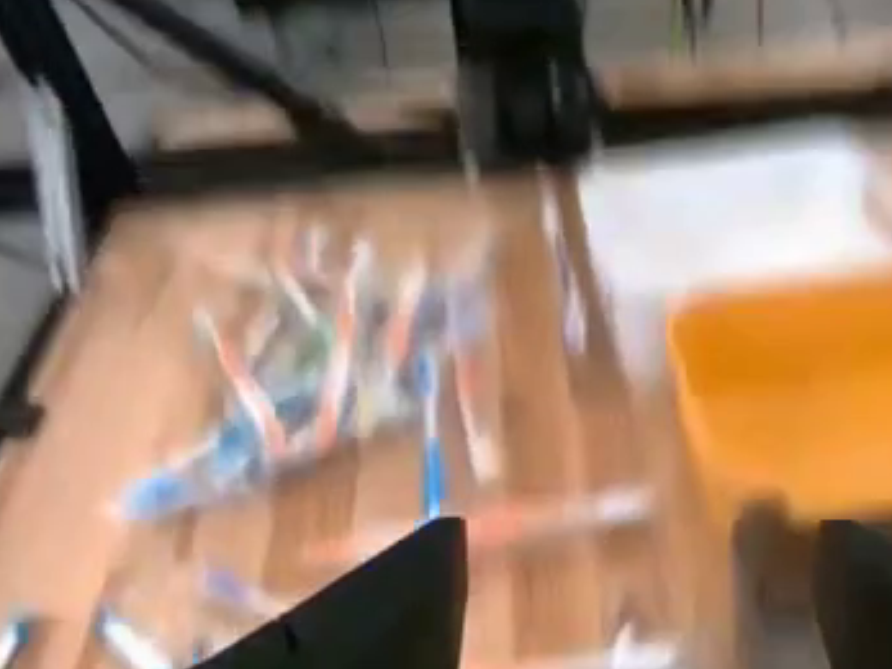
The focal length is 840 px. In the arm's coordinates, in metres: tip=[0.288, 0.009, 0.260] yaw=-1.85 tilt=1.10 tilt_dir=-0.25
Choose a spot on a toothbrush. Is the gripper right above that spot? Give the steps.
Toothbrush: at (11, 639)
Where the gripper would land: below the image
Gap right in the image ≈ -0.308 m
Gap up in the image ≈ 0.138 m
Image right, in the arm's axes = (cos(yaw), sin(yaw)) = (cos(-1.85), sin(-1.85)) = (-0.276, -0.961)
Image up, in the arm's axes = (-sin(yaw), cos(yaw)) = (0.961, -0.276)
Move = gap right × image right + gap up × image up = -0.308 × (-0.276, -0.961) + 0.138 × (0.961, -0.276) = (0.218, 0.258) m
Target = tip + move = (0.288, 0.009) + (0.218, 0.258) = (0.506, 0.267) m
Distance to move = √(0.218² + 0.258²) = 0.338 m
Lined up (within 0.02 m)? 0.338 ≥ 0.02, so no
